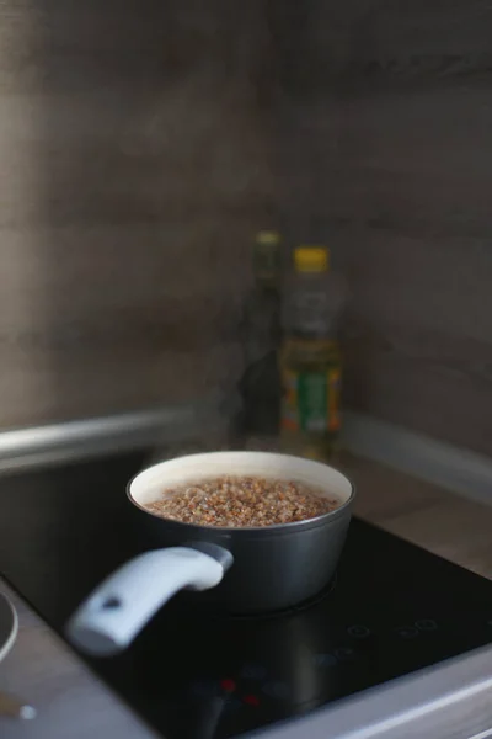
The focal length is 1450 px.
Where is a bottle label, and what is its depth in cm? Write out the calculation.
Position in the image: (311, 402)
Endpoints: (303, 430), (320, 372)
Apparent span = √((320 − 303)² + (430 − 372)²) = 60 px
Real span ≈ 6.5 cm
Distance from the camera = focal length × real span / apparent span = 1450 × 6.5 / 60 = 157.1 cm
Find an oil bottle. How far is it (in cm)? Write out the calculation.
Position in the image: (311, 357)
Endpoints: (309, 456), (311, 246)
Apparent span = √((311 − 309)² + (456 − 246)²) = 210 px
Real span ≈ 23.4 cm
Distance from the camera = focal length × real span / apparent span = 1450 × 23.4 / 210 = 161.6 cm
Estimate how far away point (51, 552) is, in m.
1.314
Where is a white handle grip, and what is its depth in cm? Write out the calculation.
Position in the image: (138, 596)
Endpoints: (71, 641), (208, 554)
Apparent span = √((208 − 71)² + (641 − 554)²) = 162 px
Real span ≈ 11.6 cm
Distance from the camera = focal length × real span / apparent span = 1450 × 11.6 / 162 = 103.8 cm
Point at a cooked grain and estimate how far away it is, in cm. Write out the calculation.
Position in the image: (241, 503)
Endpoints: (148, 505), (340, 503)
Apparent span = √((340 − 148)² + (505 − 503)²) = 192 px
Real span ≈ 16.6 cm
Distance from the camera = focal length × real span / apparent span = 1450 × 16.6 / 192 = 125.4 cm
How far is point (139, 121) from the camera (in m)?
1.609
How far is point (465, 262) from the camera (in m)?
1.489
